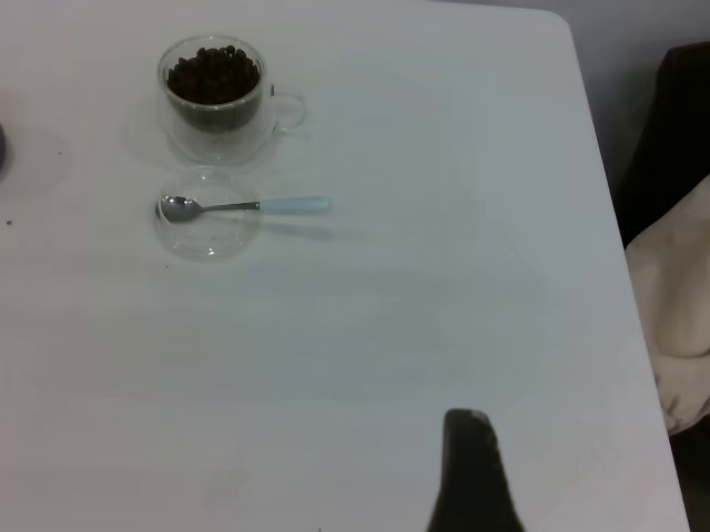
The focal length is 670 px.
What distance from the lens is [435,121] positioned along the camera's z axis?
24.65 inches

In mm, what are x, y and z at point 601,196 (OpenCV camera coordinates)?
(223, -67, 598)

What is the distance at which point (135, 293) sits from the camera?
50.9cm

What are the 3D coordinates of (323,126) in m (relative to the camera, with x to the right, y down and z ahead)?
(-0.023, -0.132, 0.610)

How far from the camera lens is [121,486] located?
1.439 feet

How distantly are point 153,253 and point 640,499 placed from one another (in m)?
0.395

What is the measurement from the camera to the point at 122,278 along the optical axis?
0.513m

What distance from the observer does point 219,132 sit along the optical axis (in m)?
0.563

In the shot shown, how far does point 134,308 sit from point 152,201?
0.322 ft

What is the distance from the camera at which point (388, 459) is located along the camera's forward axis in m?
0.463

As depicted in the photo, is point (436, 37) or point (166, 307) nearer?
point (166, 307)

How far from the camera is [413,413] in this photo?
481mm

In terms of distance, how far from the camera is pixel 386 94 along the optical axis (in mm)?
638

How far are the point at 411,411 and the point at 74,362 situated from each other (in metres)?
0.239

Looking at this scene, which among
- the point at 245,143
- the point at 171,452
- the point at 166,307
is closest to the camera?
the point at 171,452

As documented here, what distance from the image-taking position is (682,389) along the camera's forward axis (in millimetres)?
704

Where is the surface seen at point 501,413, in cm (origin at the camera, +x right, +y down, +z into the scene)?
(11.0, 10.2, 48.7)

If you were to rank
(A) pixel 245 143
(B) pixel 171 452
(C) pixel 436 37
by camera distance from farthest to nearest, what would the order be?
(C) pixel 436 37 > (A) pixel 245 143 > (B) pixel 171 452

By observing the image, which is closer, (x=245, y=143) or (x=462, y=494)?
(x=462, y=494)

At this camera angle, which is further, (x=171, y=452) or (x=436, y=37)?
(x=436, y=37)

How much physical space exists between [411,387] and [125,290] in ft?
0.736

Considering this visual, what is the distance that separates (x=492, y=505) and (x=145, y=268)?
1.517 ft

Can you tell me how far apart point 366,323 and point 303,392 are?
0.241 feet
